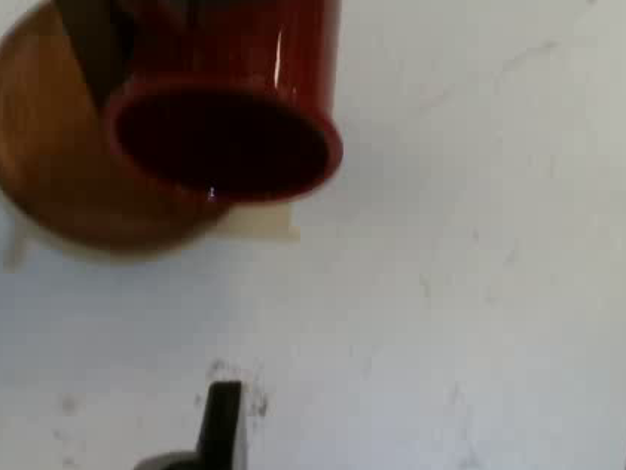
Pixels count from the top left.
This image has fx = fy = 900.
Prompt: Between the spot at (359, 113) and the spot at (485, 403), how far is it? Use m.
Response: 0.159 meters

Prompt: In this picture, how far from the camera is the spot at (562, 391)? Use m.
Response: 0.422 meters

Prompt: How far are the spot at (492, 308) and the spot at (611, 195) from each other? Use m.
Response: 0.085 meters

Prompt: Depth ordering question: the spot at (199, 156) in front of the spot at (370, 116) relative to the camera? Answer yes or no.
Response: yes

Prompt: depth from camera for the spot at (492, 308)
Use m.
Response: 0.434 meters

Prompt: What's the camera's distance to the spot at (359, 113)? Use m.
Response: 0.466 meters

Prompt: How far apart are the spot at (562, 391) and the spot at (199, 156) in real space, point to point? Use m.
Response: 0.199 meters

